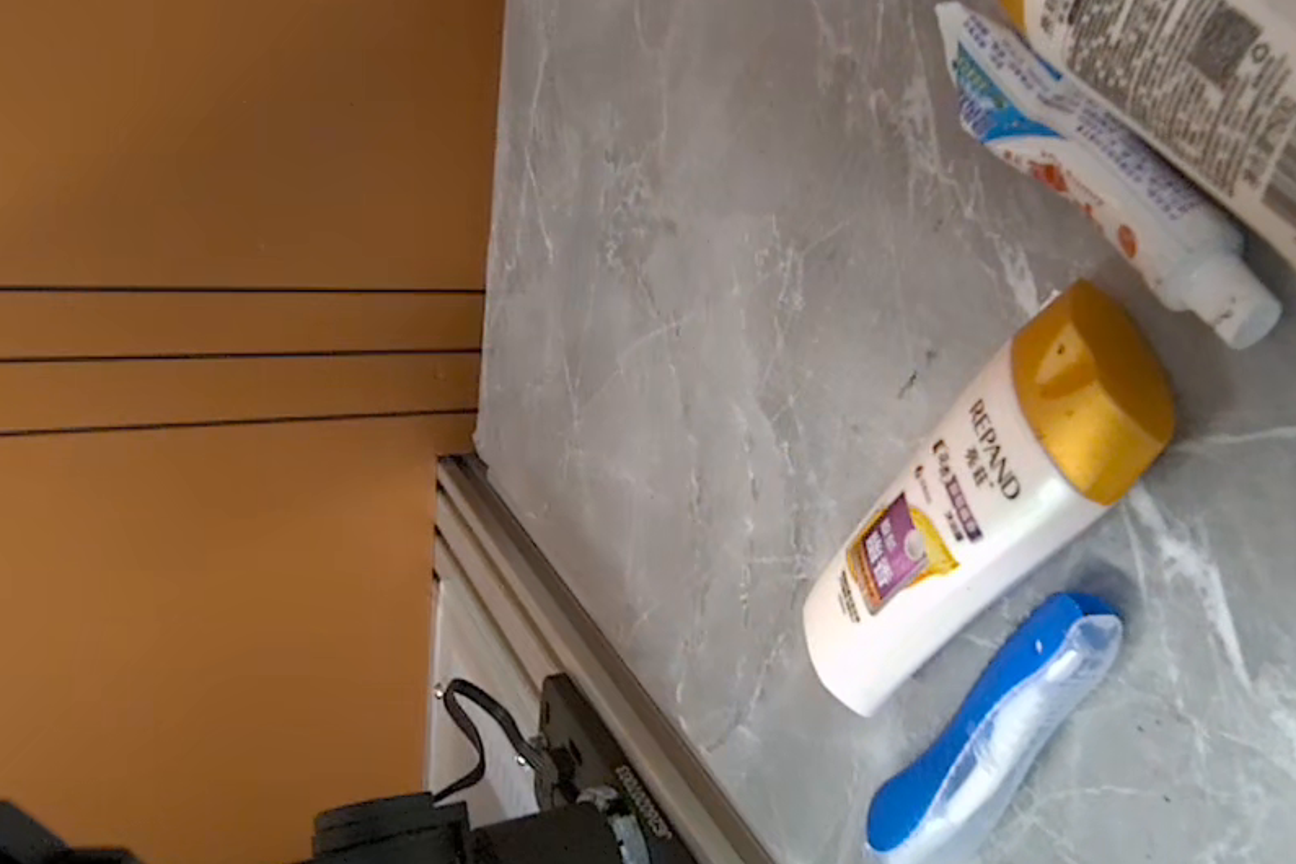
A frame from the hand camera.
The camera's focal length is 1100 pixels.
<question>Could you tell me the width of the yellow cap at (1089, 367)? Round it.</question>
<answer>1 inch</answer>
